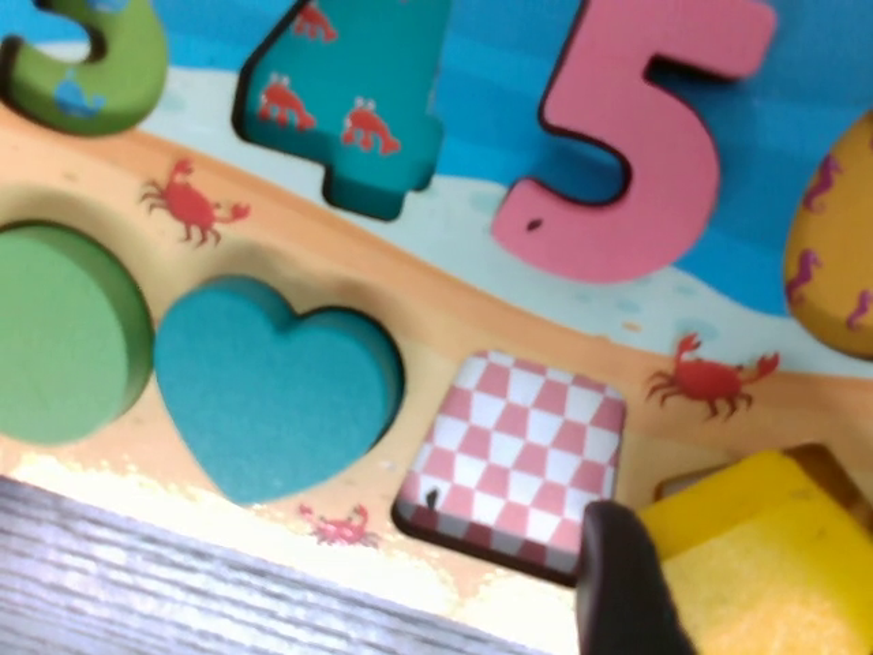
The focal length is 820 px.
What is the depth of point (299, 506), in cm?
13.5
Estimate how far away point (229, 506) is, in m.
0.14
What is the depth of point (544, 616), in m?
0.13
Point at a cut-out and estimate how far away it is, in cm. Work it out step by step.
Pixel: (280, 396)
Opposite edges: (231, 277), (331, 477)
Apparent span = √((331 − 231)² + (477 − 277)²) = 224 px
True span ≈ 3.3 cm
Depth = focal length × true span / apparent span = 820 × 3.3 / 224 = 12.1 cm
